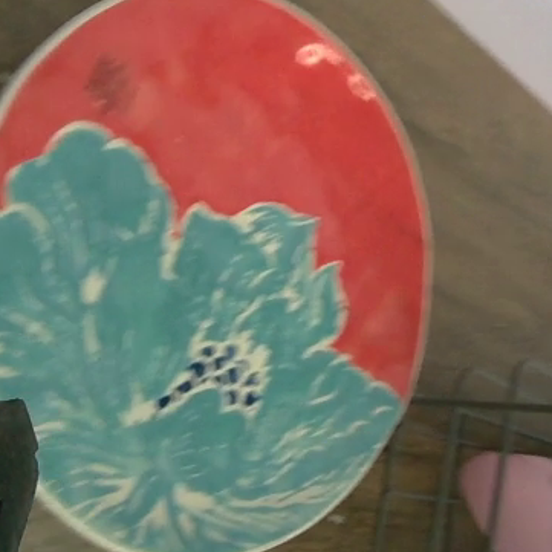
Is the gripper located left or right of the plate at (191, 256) in the camera view?
right
To end up at the plate at (191, 256), should the dish rack at (427, 548) be nudged left or right?
left
Does the dish rack at (427, 548) need to move down or up in the image so that it reaches the plate at (191, 256)?
up
